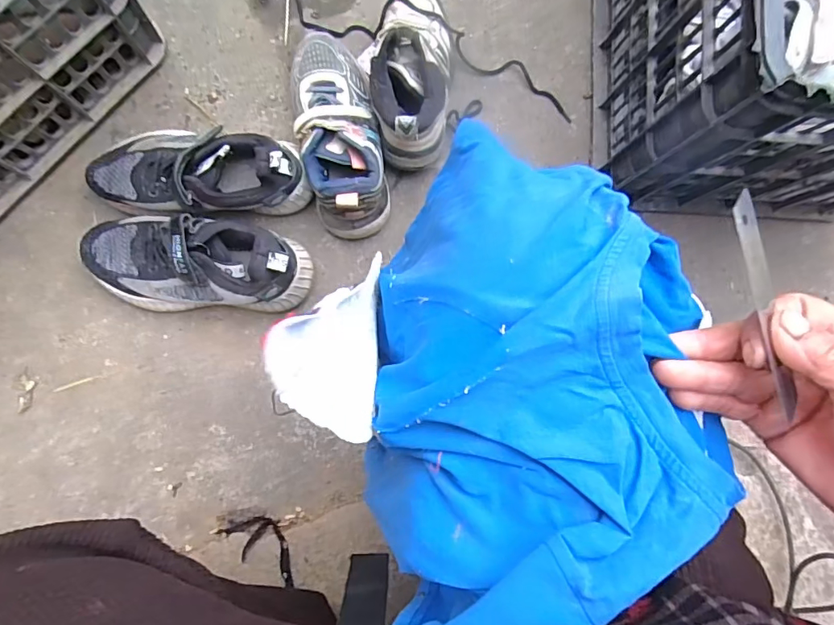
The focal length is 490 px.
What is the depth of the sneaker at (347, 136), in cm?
52.8
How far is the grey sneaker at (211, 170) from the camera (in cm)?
50.8
